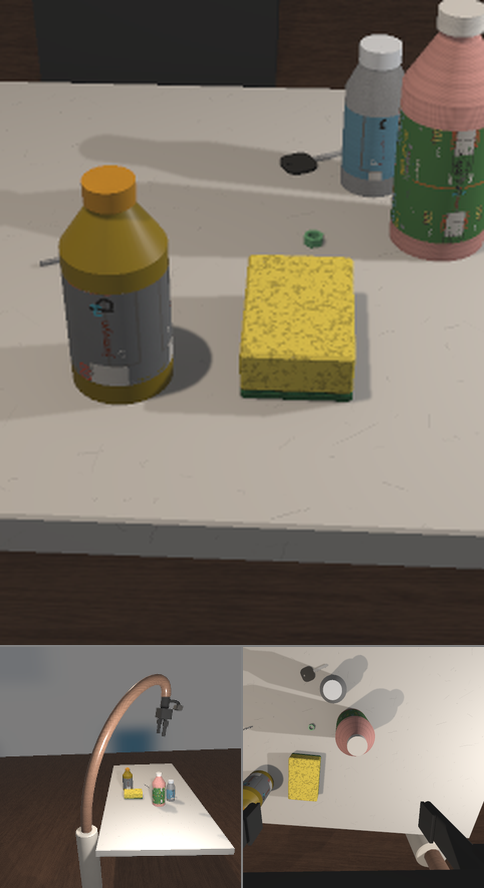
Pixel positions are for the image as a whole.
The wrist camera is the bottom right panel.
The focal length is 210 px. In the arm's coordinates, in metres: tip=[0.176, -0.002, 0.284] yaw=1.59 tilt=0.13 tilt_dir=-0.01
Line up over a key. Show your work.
Key: at (310, 672)
Spot straight below the gripper: (340, 731)
Offset right in the image ≈ -0.060 m
Offset up in the image ≈ 0.091 m
Image right, in the arm's axes = (cos(yaw), sin(yaw)) = (cos(1.59), sin(1.59)) = (-0.019, 1.000)
Image up, in the arm's axes = (-sin(yaw), cos(yaw)) = (-1.000, -0.019)
Move = offset right × image right + offset up × image up = -0.060 × (-0.019, 1.000) + 0.091 × (-1.000, -0.019) = (-0.090, -0.062) m
Target = tip + move = (0.176, -0.002) + (-0.090, -0.062) = (0.086, -0.064) m
Length of the move = √((-0.090)² + (-0.062)²) = 0.109 m
Already lined up (within 0.02 m)? 0.109 ≥ 0.02, so no
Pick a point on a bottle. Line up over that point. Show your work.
Bottle: at (354, 732)
Spot straight below the gripper: (340, 731)
Offset right in the image ≈ 0.020 m
Offset up in the image ≈ 0.004 m
Image right, in the arm's axes = (cos(yaw), sin(yaw)) = (cos(1.59), sin(1.59)) = (-0.019, 1.000)
Image up, in the arm's axes = (-sin(yaw), cos(yaw)) = (-1.000, -0.019)
Move = offset right × image right + offset up × image up = 0.020 × (-0.019, 1.000) + 0.004 × (-1.000, -0.019) = (-0.004, 0.020) m
Target = tip + move = (0.176, -0.002) + (-0.004, 0.020) = (0.172, 0.018) m
Length of the move = √((-0.004)² + 0.020²) = 0.02040 m
Already lined up (within 0.02 m)? 0.02040 ≥ 0.02, so no
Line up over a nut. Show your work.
Nut: at (311, 725)
Spot straight below the gripper: (340, 731)
Offset right in the image ≈ -0.063 m
Offset up in the image ≈ -0.013 m (measured parallel to the ground, though from here the point appears above the landing spot)
Image right, in the arm's axes = (cos(yaw), sin(yaw)) = (cos(1.59), sin(1.59)) = (-0.019, 1.000)
Image up, in the arm's axes = (-sin(yaw), cos(yaw)) = (-1.000, -0.019)
Move = offset right × image right + offset up × image up = -0.063 × (-0.019, 1.000) + (-0.013) × (-1.000, -0.019) = (0.014, -0.063) m
Target = tip + move = (0.176, -0.002) + (0.014, -0.063) = (0.190, -0.065) m
Length of the move = √(0.014² + (-0.063)²) = 0.065 m
Already lined up (within 0.02 m)? 0.065 ≥ 0.02, so no
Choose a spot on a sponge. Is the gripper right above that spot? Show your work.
Sponge: at (303, 777)
Spot straight below the gripper: (340, 731)
Offset right in the image ≈ -0.083 m
Offset up in the image ≈ -0.124 m
Image right, in the arm's axes = (cos(yaw), sin(yaw)) = (cos(1.59), sin(1.59)) = (-0.019, 1.000)
Image up, in the arm's axes = (-sin(yaw), cos(yaw)) = (-1.000, -0.019)
Move = offset right × image right + offset up × image up = -0.083 × (-0.019, 1.000) + (-0.124) × (-1.000, -0.019) = (0.126, -0.081) m
Target = tip + move = (0.176, -0.002) + (0.126, -0.081) = (0.302, -0.083) m
Length of the move = √(0.126² + (-0.081)²) = 0.150 m
Lined up (within 0.02 m)? 0.150 ≥ 0.02, so no
